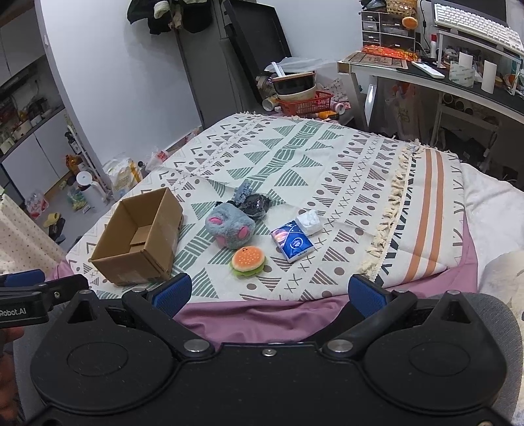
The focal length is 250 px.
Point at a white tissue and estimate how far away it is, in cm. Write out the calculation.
Pixel: (308, 221)
Opposite edges: (304, 212), (313, 233)
Size in the image = √((313 - 304)² + (233 - 212)²) = 23 px
Physical size ≈ 4.3 cm
Distance from the camera = focal length · physical size / size in the image = 250 · 4.3 / 23 = 46.7 cm
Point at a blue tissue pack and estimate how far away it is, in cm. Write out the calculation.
Pixel: (293, 243)
Opposite edges: (280, 249), (304, 233)
Size in the image = √((304 - 280)² + (249 - 233)²) = 29 px
Physical size ≈ 5.3 cm
Distance from the camera = focal length · physical size / size in the image = 250 · 5.3 / 29 = 45.7 cm
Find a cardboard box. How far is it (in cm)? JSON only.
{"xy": [142, 216], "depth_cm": 56.9}
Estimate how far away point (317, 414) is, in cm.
3.5
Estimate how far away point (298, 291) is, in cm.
39.2
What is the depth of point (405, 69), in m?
0.530
